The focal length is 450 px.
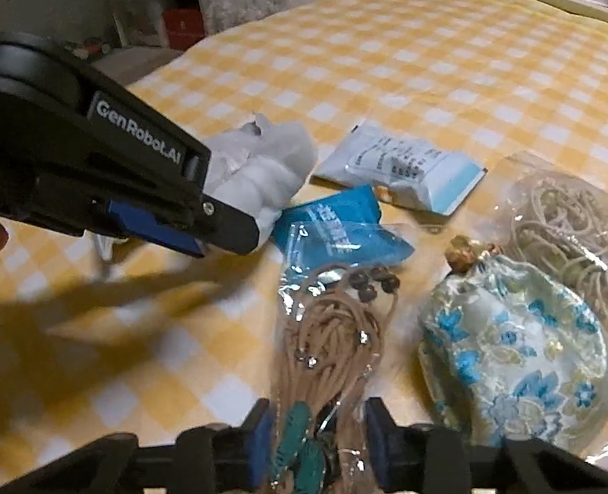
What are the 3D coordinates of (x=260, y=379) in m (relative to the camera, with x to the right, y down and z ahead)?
(-0.020, 0.058, 0.189)

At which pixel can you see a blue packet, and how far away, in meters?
(338,227), 0.231 meters

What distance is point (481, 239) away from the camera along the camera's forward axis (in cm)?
23.1

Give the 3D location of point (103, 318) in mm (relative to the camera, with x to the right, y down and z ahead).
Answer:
(-110, 37, 224)

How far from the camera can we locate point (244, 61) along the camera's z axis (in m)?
0.407

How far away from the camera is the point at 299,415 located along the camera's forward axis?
14.2cm

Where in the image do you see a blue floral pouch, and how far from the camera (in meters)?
(517,356), 0.146 meters

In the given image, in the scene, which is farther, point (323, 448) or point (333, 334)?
point (333, 334)

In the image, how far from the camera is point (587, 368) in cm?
14.0

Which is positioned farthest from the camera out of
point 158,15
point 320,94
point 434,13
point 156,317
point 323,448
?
point 158,15

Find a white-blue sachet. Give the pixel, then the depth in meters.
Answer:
[403, 165], 0.252 meters

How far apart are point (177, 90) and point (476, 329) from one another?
352mm

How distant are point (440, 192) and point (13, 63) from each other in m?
0.213

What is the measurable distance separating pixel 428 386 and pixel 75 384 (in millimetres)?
170

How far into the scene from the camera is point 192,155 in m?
0.142

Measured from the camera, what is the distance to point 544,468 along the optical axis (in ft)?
0.230

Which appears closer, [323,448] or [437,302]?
[323,448]

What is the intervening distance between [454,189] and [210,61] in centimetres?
29.8

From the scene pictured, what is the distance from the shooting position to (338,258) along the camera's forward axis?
215 millimetres

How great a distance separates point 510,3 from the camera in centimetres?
48.1
